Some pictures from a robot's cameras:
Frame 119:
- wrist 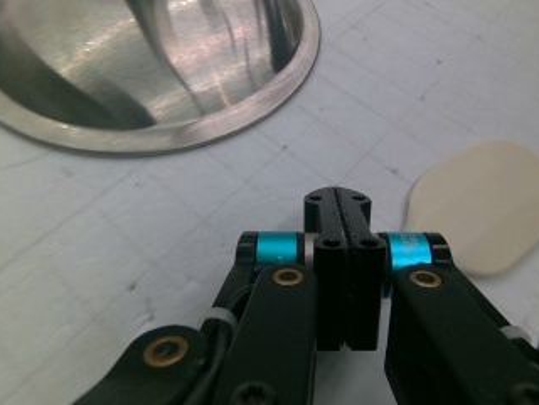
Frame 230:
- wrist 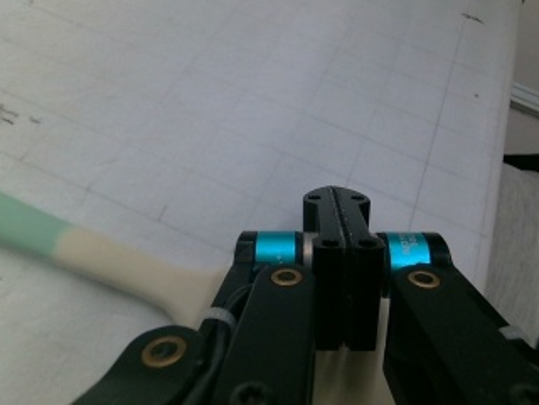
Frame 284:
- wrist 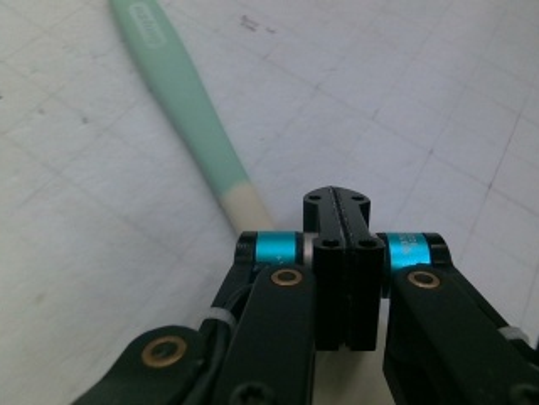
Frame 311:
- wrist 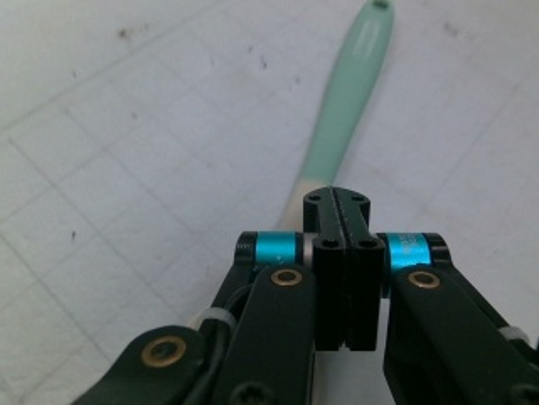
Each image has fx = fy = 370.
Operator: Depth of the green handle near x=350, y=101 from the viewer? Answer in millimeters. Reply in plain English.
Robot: Looks like 142mm.
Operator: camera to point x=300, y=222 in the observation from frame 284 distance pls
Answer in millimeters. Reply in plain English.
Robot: Maybe 110mm.
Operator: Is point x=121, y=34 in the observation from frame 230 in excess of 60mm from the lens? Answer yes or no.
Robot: yes
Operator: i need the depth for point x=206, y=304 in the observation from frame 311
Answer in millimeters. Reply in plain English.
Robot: Looks like 107mm.
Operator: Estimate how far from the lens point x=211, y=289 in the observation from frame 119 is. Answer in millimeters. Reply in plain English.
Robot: I'd say 106mm.
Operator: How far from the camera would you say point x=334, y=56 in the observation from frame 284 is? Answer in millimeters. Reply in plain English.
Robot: It's 145mm away.
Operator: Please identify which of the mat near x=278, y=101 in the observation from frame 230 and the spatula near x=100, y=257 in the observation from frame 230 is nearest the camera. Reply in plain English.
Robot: It's the spatula.
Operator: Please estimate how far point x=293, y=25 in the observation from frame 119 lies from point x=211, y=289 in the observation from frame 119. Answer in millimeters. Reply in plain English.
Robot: Approximately 122mm.
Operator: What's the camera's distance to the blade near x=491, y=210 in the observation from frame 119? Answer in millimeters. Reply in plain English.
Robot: 122mm from the camera.
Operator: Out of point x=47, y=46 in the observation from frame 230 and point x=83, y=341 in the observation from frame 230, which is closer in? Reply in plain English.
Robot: Point x=83, y=341 in the observation from frame 230 is closer to the camera.
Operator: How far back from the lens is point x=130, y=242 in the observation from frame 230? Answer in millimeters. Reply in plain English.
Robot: Roughly 109mm.
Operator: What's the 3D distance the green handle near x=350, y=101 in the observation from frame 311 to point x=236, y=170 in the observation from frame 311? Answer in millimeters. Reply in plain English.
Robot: About 54mm, straight-line.
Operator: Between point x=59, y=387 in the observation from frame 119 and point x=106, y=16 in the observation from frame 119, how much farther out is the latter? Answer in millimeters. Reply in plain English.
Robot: 59mm behind.
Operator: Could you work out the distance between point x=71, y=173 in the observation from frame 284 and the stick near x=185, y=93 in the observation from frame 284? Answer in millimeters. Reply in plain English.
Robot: Estimated: 45mm.
